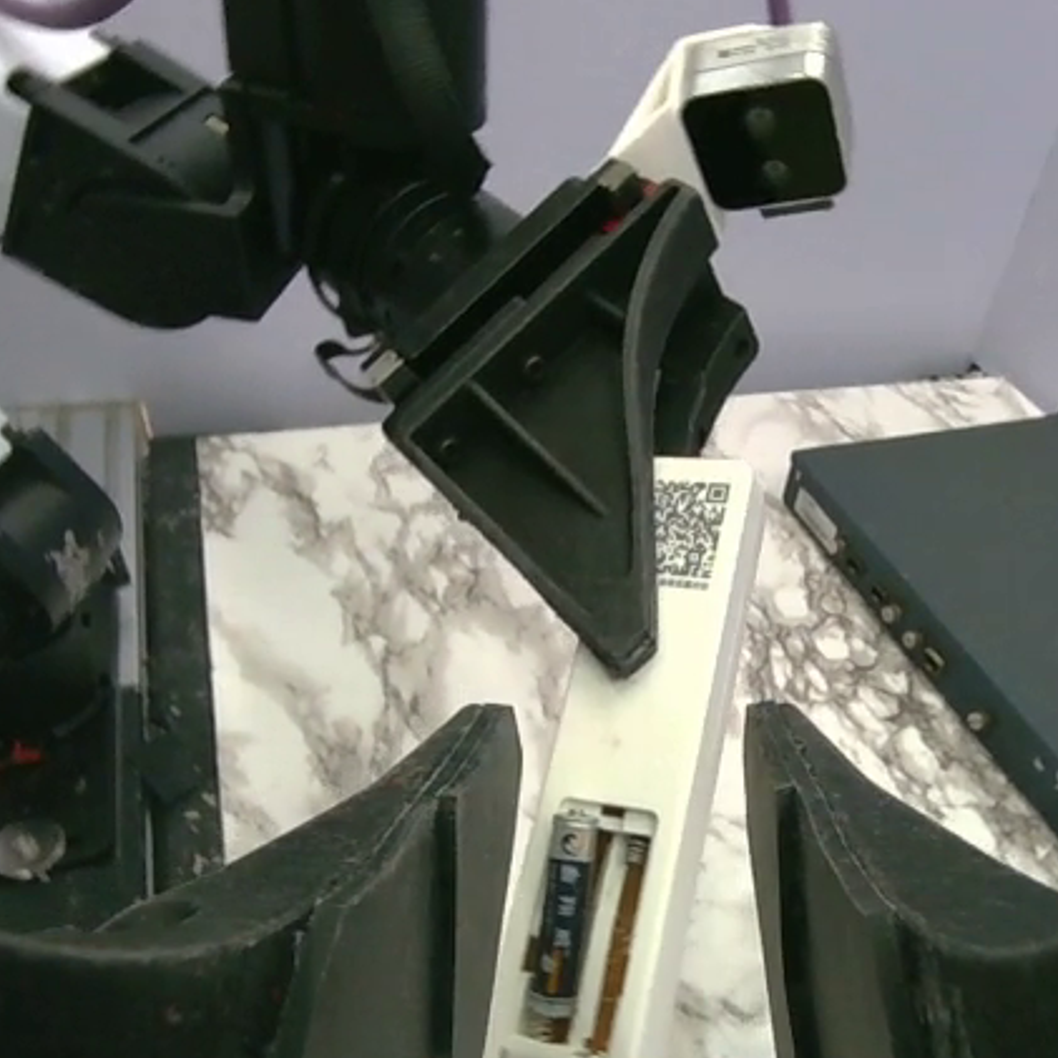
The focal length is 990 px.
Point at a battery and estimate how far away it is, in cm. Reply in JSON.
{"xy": [571, 858], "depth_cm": 21.1}
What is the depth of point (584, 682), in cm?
22.9
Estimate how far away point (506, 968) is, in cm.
20.8
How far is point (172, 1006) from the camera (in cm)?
4.8
